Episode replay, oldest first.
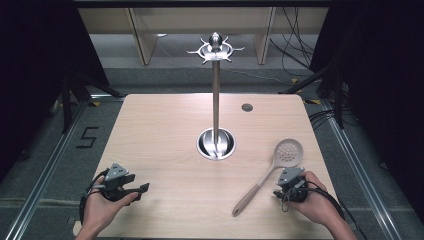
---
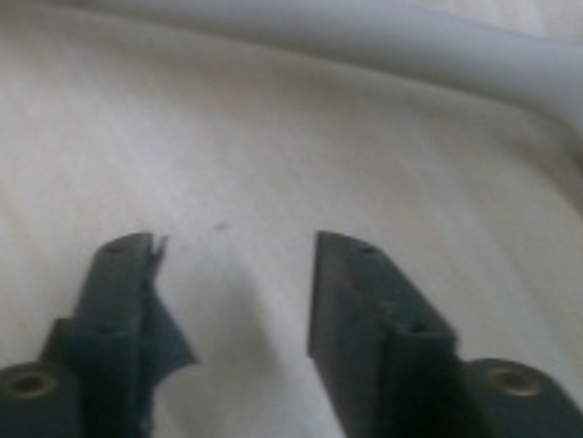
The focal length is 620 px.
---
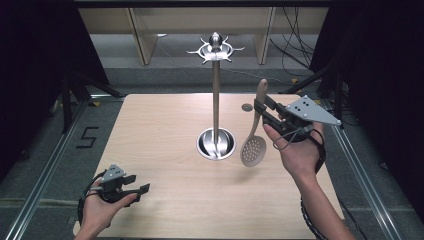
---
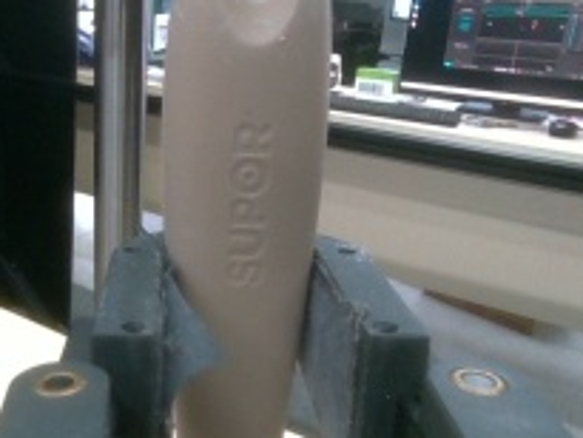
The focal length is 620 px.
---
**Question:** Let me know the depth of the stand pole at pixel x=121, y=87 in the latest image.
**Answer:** 22.2 cm

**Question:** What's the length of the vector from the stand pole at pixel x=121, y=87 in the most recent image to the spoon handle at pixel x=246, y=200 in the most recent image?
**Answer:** 15.1 cm

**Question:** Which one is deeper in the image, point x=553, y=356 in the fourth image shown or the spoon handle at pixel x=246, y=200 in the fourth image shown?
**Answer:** point x=553, y=356 in the fourth image shown

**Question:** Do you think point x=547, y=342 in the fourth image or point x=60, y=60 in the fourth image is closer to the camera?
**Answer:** point x=60, y=60 in the fourth image

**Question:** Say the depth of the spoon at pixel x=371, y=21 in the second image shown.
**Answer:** 14.5 cm

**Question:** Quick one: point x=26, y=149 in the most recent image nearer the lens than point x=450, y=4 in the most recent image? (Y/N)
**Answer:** Y

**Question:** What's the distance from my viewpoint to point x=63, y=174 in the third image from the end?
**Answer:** 13.2 cm

